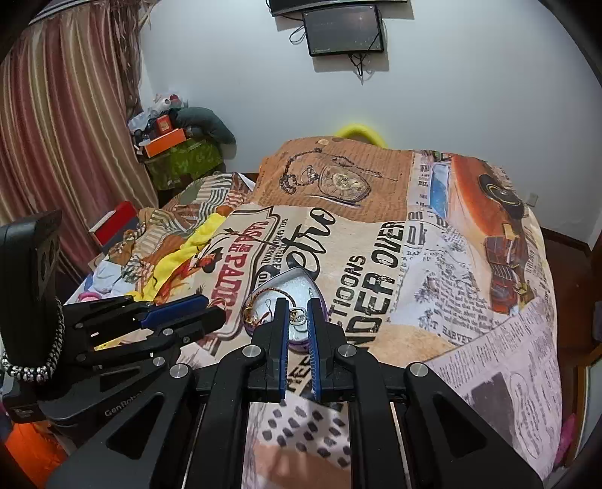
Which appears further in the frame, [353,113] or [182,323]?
[353,113]

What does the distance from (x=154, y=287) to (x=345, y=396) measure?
0.52 m

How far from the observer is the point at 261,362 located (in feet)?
0.24

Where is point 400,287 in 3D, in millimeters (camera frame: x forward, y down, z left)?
(275, 50, -139)

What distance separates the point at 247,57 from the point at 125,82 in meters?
1.13

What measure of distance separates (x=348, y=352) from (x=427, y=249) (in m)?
0.30

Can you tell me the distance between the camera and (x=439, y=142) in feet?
3.29

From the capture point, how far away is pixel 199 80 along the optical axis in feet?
4.19

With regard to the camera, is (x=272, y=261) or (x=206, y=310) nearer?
(x=206, y=310)

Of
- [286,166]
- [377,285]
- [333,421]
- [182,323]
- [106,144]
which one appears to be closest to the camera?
[182,323]

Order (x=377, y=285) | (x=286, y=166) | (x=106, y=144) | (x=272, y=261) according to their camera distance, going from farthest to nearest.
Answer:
(x=106, y=144)
(x=286, y=166)
(x=272, y=261)
(x=377, y=285)

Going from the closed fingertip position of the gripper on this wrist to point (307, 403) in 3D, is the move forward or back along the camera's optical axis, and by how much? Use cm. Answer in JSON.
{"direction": "forward", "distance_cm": 4.4}

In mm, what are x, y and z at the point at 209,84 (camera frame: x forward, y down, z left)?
(1282, -1174, 595)

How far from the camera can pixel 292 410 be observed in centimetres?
17.1

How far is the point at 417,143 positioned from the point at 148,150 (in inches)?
63.84

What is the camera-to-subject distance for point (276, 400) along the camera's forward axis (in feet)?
0.21

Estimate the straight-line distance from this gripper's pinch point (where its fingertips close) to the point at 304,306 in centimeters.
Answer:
13.3

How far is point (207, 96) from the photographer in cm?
135.5

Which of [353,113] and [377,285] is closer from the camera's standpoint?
[377,285]

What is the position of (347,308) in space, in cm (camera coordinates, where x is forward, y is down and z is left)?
(27.5, 7.4, -6.7)

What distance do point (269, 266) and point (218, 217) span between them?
354 millimetres

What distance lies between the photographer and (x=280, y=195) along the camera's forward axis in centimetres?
51.6

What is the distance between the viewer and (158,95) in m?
1.34

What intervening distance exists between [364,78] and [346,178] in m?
0.89

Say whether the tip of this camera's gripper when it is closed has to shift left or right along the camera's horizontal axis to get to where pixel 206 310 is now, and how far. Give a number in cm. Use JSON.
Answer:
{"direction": "left", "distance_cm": 6.1}

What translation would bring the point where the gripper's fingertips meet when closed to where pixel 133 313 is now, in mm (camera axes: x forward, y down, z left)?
(8, 11, 119)

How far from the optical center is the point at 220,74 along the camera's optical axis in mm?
1204
